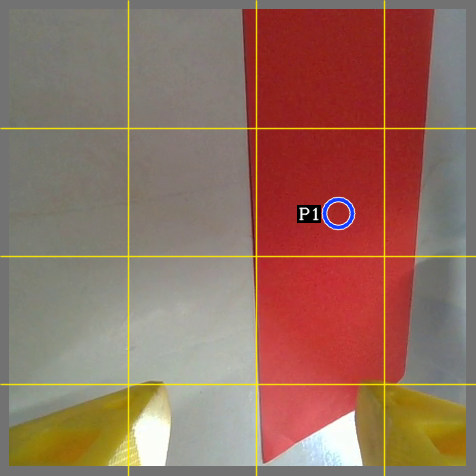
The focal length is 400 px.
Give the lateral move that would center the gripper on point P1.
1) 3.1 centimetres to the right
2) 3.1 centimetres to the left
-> 1
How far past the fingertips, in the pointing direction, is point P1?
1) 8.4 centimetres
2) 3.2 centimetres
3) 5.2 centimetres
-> 1
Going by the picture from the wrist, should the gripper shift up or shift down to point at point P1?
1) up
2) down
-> 1
